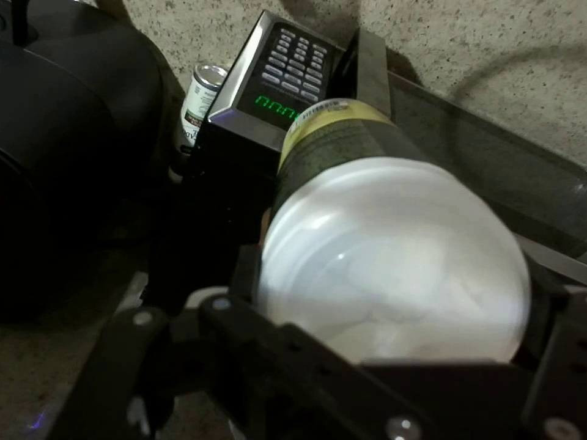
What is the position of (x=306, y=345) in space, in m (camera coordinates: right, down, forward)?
(0.003, 0.026, 0.093)

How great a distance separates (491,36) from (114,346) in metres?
0.57

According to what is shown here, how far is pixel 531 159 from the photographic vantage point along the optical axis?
57.0 cm

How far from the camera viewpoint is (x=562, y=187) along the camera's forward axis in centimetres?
58.2

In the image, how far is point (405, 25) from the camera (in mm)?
535

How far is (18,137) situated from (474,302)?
0.39m

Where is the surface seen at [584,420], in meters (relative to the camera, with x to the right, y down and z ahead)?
(0.046, 0.032, 0.071)

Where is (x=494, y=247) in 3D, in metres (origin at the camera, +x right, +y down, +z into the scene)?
(0.057, 0.008, 0.127)

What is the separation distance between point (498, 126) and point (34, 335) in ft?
2.02

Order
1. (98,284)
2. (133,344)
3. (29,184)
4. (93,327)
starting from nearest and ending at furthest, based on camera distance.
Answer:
(133,344) → (29,184) → (93,327) → (98,284)

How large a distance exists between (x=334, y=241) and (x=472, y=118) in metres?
0.48

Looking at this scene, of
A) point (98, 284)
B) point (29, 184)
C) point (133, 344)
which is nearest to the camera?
point (133, 344)

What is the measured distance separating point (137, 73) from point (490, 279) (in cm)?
52.2

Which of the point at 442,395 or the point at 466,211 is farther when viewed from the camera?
the point at 466,211

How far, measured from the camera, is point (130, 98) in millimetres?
530

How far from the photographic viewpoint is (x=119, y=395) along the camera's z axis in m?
0.08

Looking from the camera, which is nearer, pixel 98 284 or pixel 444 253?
pixel 444 253

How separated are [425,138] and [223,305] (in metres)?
0.46

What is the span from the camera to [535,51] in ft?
1.76

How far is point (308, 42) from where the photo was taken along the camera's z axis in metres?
0.49

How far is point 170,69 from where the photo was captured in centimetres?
60.4

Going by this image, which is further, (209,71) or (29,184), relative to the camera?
(209,71)

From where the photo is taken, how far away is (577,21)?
510 millimetres
